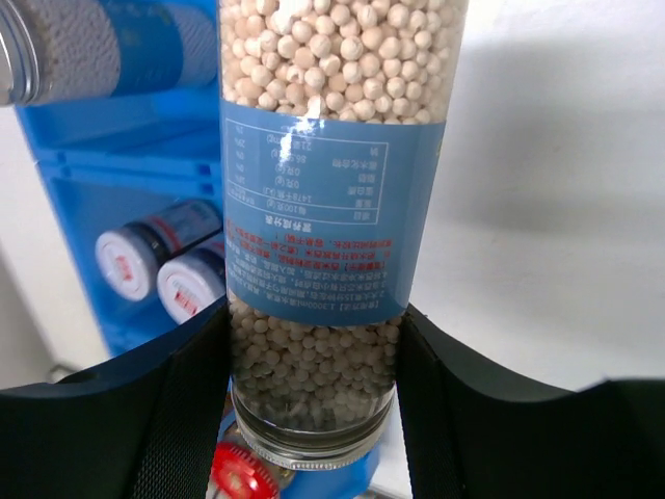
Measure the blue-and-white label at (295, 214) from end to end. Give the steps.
Real size: about 5.3 cm
Edge pixels: (225, 208), (422, 227)
Apparent size = sqrt((422 - 225)^2 + (227 - 208)^2) = 198 px
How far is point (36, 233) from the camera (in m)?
0.592
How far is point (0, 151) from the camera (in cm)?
53.7
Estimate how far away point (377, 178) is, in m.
0.092
